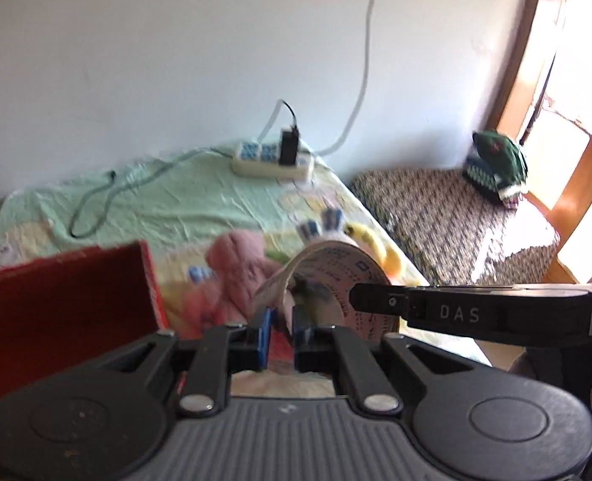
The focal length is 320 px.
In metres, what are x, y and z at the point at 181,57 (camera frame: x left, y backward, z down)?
(0.232, -0.525, -0.373)

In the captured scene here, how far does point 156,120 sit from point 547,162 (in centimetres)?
160.7

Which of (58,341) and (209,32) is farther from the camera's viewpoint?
(209,32)

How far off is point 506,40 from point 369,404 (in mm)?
1404

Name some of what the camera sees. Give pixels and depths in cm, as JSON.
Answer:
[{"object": "red box", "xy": [49, 300], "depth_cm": 29.0}, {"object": "bed", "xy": [205, 203], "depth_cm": 55.8}]

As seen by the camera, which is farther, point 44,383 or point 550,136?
point 550,136

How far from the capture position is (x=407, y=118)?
2.989 ft

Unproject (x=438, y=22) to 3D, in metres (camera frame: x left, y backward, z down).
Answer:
(-0.432, -0.696, -0.650)

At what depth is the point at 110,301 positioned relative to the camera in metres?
0.339

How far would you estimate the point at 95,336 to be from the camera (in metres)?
0.338

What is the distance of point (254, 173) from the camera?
2.055 ft

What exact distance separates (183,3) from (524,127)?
4.925 ft

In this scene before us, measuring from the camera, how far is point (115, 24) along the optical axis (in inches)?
16.18

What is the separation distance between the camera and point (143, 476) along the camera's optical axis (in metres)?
0.036

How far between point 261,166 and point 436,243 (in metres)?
0.498

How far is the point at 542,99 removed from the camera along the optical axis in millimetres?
1024

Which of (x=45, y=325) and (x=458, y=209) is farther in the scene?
(x=458, y=209)

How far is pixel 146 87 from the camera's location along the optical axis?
53.1 cm
